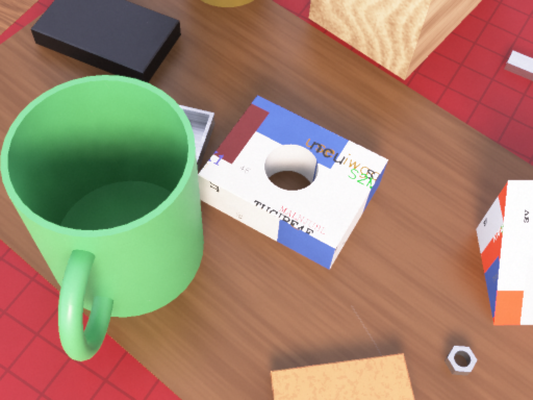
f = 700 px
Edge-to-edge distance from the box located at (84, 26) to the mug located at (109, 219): 6.6 centimeters
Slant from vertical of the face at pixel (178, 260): 0°
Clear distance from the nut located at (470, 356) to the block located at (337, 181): 7.5 centimeters
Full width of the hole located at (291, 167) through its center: 2.9 centimeters
